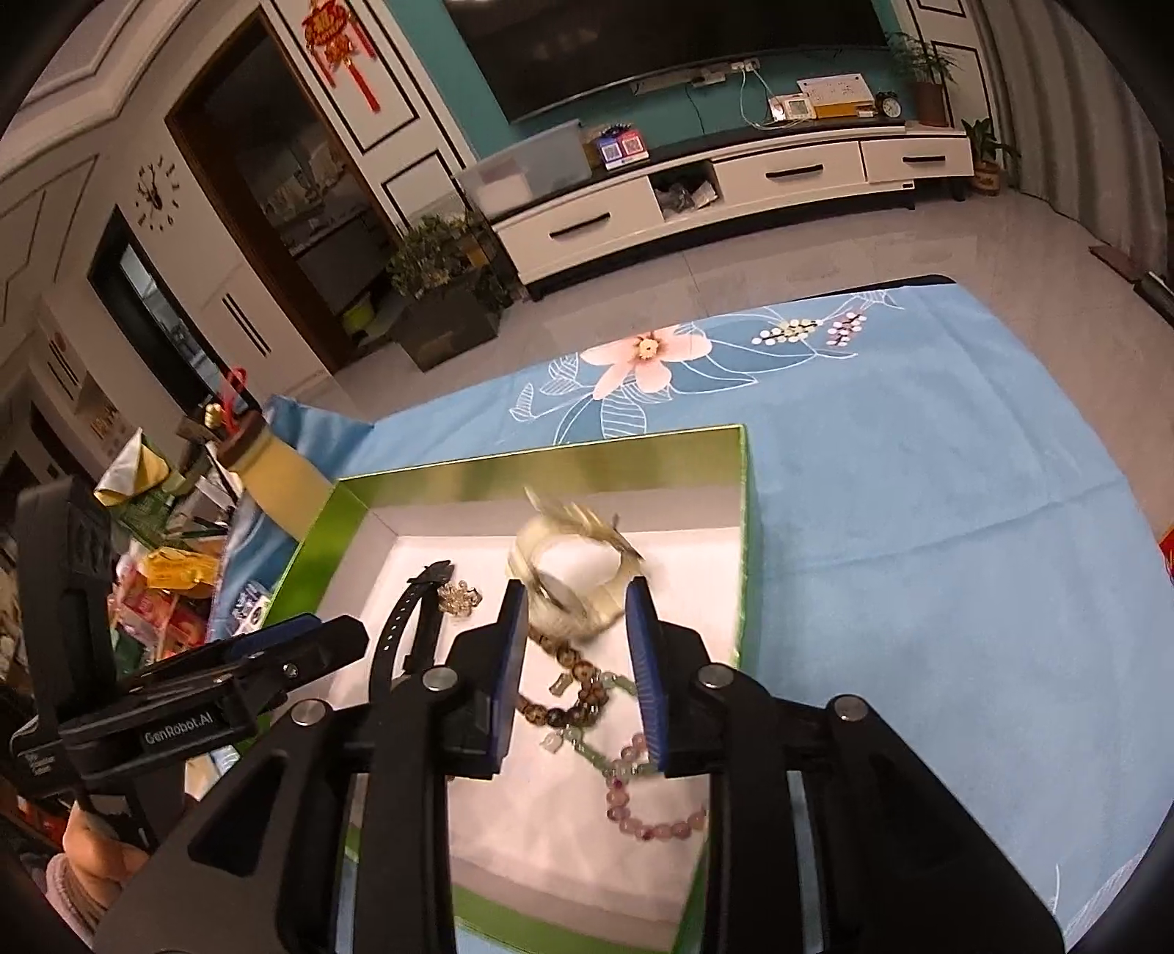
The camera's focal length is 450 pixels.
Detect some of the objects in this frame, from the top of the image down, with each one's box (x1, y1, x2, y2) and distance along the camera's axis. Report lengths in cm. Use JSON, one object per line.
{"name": "clear plastic storage box", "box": [458, 120, 591, 216], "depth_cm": 132.5}
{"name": "white tv cabinet", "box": [492, 121, 973, 297], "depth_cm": 145.0}
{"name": "green potted plant", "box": [387, 213, 511, 371], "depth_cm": 171.2}
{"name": "yellow bottle", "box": [217, 411, 332, 542], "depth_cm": 35.4}
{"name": "green box", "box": [267, 426, 758, 954], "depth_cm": 20.4}
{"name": "black wristwatch", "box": [368, 560, 454, 690], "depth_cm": 25.8}
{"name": "brown bead bracelet", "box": [516, 630, 609, 729], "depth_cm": 19.3}
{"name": "pink bead bracelet", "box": [605, 733, 707, 842], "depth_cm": 15.7}

